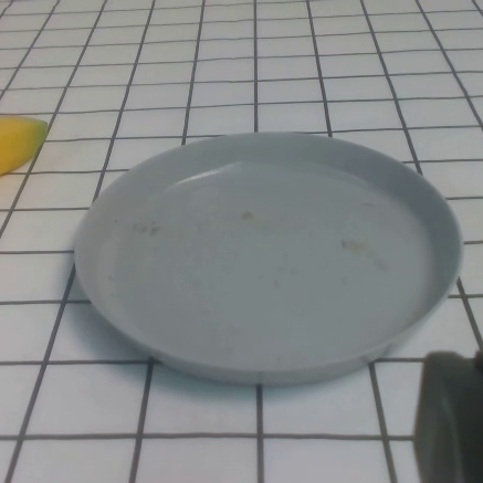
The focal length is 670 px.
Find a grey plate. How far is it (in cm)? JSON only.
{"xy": [268, 254], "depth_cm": 34.5}
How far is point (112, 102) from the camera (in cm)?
48.8
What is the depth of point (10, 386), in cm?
29.3
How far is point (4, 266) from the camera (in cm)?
35.5
